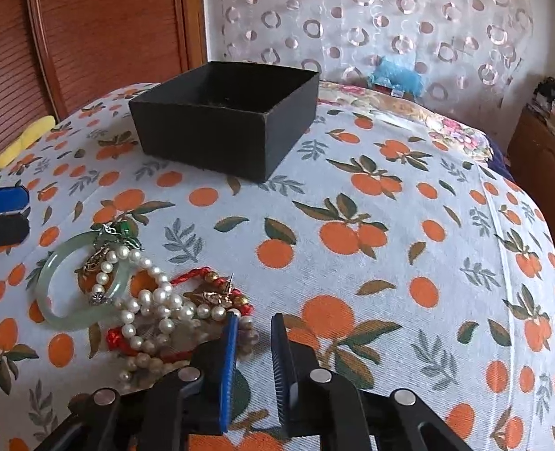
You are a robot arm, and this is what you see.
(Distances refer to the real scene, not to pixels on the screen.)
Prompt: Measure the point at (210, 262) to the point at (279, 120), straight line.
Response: Approximately 0.107 meters.

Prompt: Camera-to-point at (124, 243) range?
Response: Approximately 0.154 meters.

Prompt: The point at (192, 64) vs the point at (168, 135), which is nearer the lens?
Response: The point at (168, 135).

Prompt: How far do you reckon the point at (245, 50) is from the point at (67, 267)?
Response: Approximately 2.256 meters.

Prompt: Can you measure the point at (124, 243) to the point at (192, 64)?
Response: Approximately 1.378 meters.

